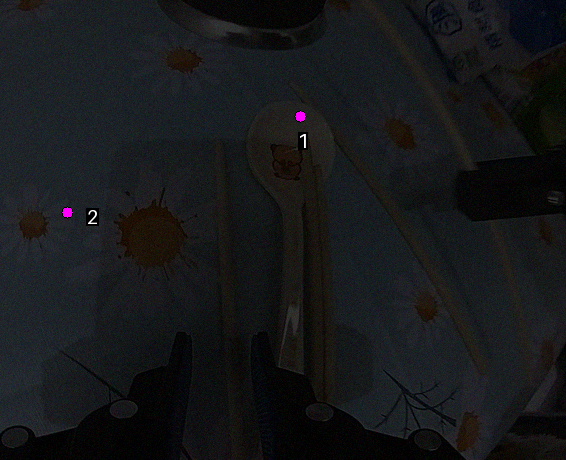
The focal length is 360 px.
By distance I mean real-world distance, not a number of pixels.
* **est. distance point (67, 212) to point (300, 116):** 112 mm
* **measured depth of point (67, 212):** 128 mm
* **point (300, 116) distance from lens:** 161 mm
